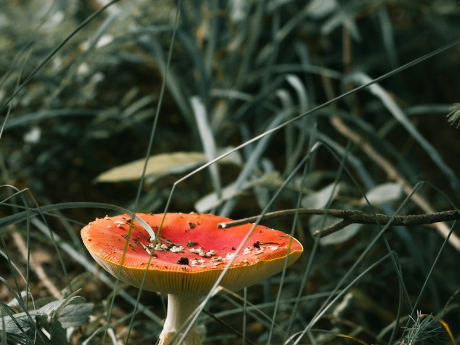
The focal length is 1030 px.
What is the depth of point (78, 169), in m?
0.861
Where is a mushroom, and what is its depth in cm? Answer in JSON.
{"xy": [185, 272], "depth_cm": 54.7}
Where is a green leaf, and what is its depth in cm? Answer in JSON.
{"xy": [153, 167], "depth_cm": 71.9}
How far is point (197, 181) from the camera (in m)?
0.811
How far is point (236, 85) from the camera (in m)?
0.846
